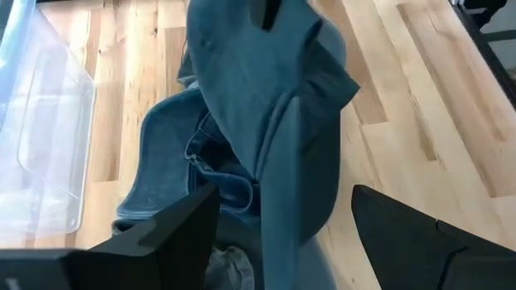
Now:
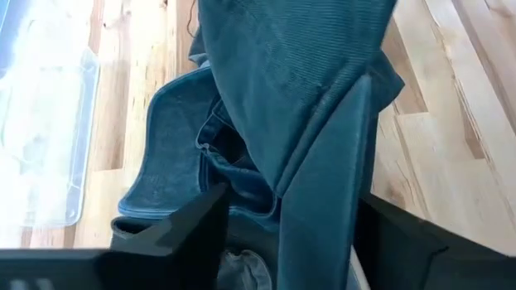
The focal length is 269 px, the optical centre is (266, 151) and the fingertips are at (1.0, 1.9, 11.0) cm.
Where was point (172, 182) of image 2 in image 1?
[164, 190]
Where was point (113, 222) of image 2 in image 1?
[112, 225]
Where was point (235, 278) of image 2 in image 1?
[222, 273]
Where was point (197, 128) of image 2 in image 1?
[185, 141]
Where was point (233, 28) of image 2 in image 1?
[215, 64]
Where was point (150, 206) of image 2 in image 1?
[145, 209]
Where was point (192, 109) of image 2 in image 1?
[181, 125]
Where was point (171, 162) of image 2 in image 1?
[163, 172]
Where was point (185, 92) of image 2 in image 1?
[174, 110]
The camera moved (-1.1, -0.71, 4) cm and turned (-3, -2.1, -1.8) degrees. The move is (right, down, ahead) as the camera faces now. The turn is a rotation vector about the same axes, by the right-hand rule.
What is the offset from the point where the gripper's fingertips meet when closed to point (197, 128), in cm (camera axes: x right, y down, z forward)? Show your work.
Same point in image 1: (185, 141)
Lens distortion: small
With the camera's turn undone = (185, 141) rotated by (3, 2.1, 1.8) degrees = (196, 125)
Parallax in y = 125 - 128 = -3 px, too small to triangulate
Depth ≈ 27.7 cm
Right of the camera = (x - centre x) × depth / focal length = (197 - 266) × 27.7 / 269 = -7.1 cm
Down from the camera = (y - centre y) × depth / focal length = (128 - 151) × 27.7 / 269 = -2.4 cm
From the fingertips = (right, down, depth) - fingertips = (-7.1, -2.4, 27.7) - (1.0, 1.9, 11.0) = (-8.1, -4.3, 16.7) cm
Is that point where the fingertips would close? no
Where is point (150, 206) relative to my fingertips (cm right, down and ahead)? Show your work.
Same point in image 1: (145, 209)
Lens distortion: small
With the camera's turn undone = (145, 209) rotated by (3, 2.1, 1.8) degrees = (156, 190)
Parallax in y = 190 - 206 = -16 px
Pixels from centre = 190 - 151 = 39 px
Depth = (focal length × move down - pixels from centre × move ahead) / parallax = (269 × (-0.71) - 39 × 4) / (-16) = (-190.99 - 156) / (-16) = -346.99 / (-16) = 21.7 cm
Right of the camera ≈ -9.5 cm
Down from the camera ≈ 4.5 cm
From the fingertips = (right, down, depth) - fingertips = (-9.5, 4.5, 21.7) - (1.0, 1.9, 11.0) = (-10.5, 2.6, 10.7) cm
Is that point where the fingertips would close? no
